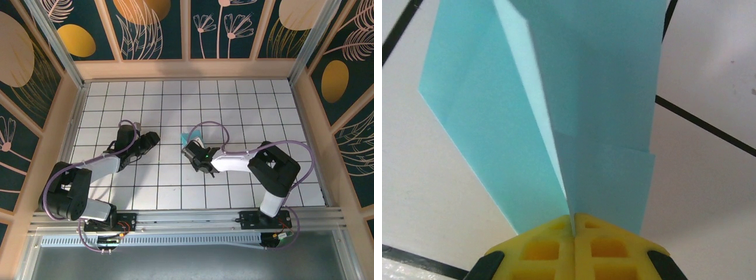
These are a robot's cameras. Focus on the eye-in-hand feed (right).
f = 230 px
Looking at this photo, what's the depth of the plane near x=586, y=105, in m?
0.10 meters.
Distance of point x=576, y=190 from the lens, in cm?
10 centimeters.
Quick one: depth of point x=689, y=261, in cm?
11 centimeters.
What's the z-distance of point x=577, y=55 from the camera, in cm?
10 centimeters.
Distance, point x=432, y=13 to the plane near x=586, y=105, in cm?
7 centimeters.
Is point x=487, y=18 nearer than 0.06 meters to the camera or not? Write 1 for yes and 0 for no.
0
